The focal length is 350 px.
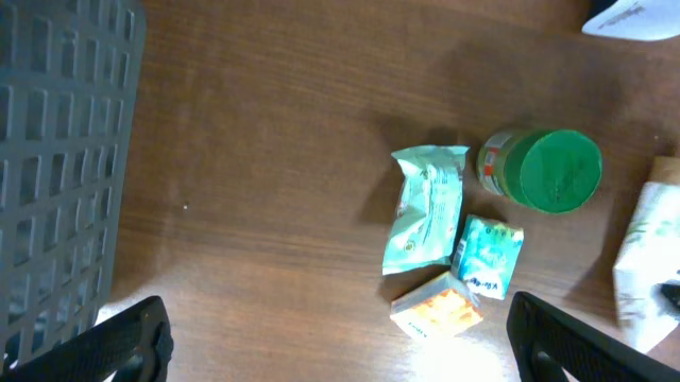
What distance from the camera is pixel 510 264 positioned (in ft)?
1.094

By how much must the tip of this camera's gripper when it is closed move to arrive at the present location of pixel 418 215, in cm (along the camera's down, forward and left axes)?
(-1.2, 21.4, -6.9)

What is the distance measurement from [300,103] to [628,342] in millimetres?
447

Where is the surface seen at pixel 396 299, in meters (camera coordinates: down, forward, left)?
(0.116, 0.371, -0.059)

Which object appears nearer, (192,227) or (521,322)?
(521,322)

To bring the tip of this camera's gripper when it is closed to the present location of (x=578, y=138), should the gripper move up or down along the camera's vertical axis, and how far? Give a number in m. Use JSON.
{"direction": "up", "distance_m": 0.074}

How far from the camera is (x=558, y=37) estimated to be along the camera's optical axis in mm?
330

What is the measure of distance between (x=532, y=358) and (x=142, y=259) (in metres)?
0.366

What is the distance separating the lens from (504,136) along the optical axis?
12.31 inches

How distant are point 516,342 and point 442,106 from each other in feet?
0.922

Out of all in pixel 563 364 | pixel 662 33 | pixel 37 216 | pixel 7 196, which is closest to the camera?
pixel 563 364

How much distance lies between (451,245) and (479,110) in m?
0.135

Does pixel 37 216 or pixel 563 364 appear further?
pixel 37 216

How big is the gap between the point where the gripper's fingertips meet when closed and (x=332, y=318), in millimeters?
294

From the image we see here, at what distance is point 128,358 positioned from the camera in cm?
8.0

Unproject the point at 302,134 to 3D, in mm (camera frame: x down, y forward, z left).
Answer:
(-56, 335, 38)

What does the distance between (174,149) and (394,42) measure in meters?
0.234

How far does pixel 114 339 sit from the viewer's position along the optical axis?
7.5 cm

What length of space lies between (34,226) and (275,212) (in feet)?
0.604

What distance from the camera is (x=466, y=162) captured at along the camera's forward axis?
348mm

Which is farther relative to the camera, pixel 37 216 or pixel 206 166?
pixel 206 166

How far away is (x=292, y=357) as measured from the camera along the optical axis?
1.233 ft

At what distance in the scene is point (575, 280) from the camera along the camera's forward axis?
375 millimetres

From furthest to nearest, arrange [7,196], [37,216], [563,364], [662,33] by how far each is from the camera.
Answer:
[662,33]
[37,216]
[7,196]
[563,364]

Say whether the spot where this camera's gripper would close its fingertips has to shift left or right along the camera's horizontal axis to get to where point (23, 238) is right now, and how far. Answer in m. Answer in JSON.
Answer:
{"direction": "left", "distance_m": 0.189}

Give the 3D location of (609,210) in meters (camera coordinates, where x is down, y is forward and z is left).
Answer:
(0.020, 0.363, -0.285)

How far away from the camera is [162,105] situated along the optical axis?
32.5cm
